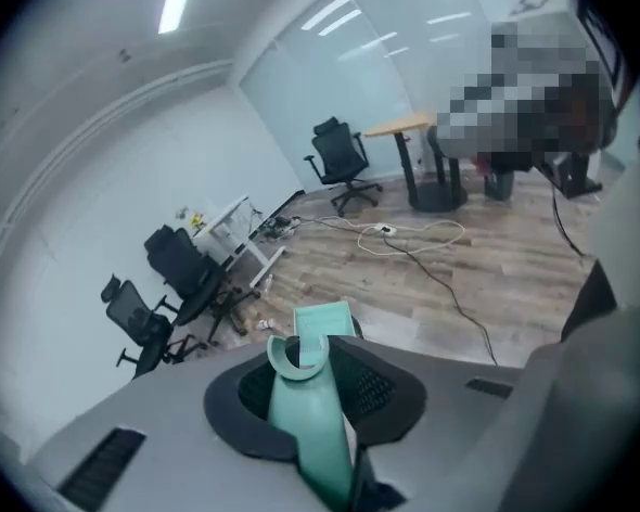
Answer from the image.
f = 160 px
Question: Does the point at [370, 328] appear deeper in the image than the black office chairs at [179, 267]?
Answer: no

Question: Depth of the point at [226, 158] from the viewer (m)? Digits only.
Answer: 2.15

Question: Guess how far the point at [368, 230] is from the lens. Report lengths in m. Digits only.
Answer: 1.49

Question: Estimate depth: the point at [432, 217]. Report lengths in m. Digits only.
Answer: 1.24

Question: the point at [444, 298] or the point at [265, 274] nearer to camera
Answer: point at [444, 298]

